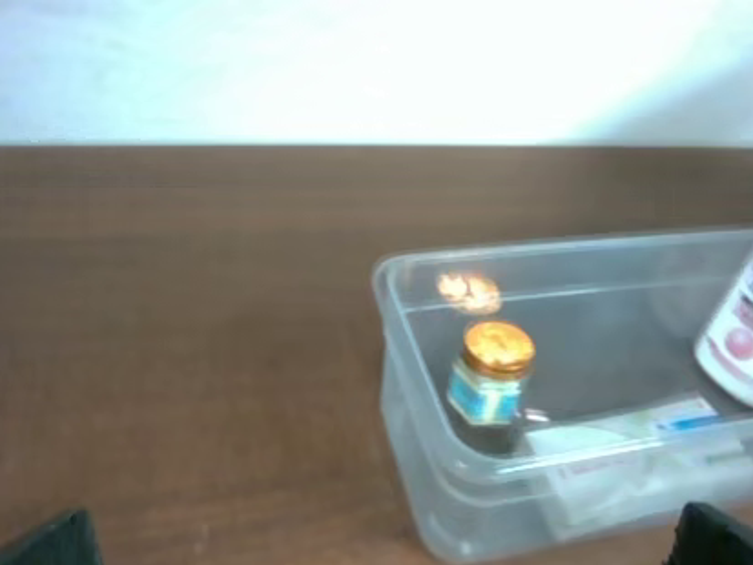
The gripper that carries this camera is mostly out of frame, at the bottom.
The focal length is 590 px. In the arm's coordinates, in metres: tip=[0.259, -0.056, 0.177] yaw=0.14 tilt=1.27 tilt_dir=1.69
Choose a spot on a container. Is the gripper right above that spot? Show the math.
Container: pixel (611, 297)
Where the gripper would land: below the image
Gap right in the image ~ 0.149 m
Gap up in the image ~ 0.236 m
Image right, in the arm's axes = (cos(yaw), sin(yaw)) = (cos(0.14), sin(0.14)) = (0.990, 0.140)
Image up, in the arm's axes = (-sin(yaw), cos(yaw)) = (-0.140, 0.990)
Move = gap right * image right + gap up * image up = 0.149 * (0.990, 0.140) + 0.236 * (-0.140, 0.990) = (0.114, 0.255) m
Goal = tip + move = (0.259, -0.056) + (0.114, 0.255) = (0.373, 0.199) m
Length of the move = sqrt(0.114**2 + 0.255**2) = 0.279 m
Lined up (within 0.02 m)? 0.279 >= 0.02, so no
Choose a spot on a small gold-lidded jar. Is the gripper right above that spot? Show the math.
Small gold-lidded jar: pixel (493, 363)
Where the gripper would land: below the image
Gap right in the image ~ 0.068 m
Gap up in the image ~ 0.174 m
Image right, in the arm's axes = (cos(yaw), sin(yaw)) = (cos(0.14), sin(0.14)) = (0.990, 0.140)
Image up, in the arm's axes = (-sin(yaw), cos(yaw)) = (-0.140, 0.990)
Move = gap right * image right + gap up * image up = 0.068 * (0.990, 0.140) + 0.174 * (-0.140, 0.990) = (0.043, 0.182) m
Goal = tip + move = (0.259, -0.056) + (0.043, 0.182) = (0.302, 0.126) m
Length of the move = sqrt(0.043**2 + 0.182**2) = 0.187 m
Lined up (within 0.02 m)? 0.187 >= 0.02, so no
